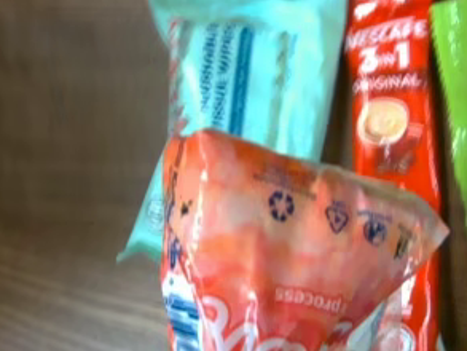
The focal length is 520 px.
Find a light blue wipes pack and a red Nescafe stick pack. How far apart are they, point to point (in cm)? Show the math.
Light blue wipes pack: at (252, 24), depth: about 19.9 cm
Red Nescafe stick pack: at (389, 24), depth: about 18.2 cm
Offset in the image plane: about 4.9 cm
Depth offset = 19.9 - 18.2 = 1.7 cm
Distance = sqrt(offset in the image plane^2 + depth offset^2) = sqrt(4.9^2 + 1.7^2) = 5.2 cm
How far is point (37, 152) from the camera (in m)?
0.27
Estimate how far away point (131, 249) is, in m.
0.24
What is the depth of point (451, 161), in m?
0.18
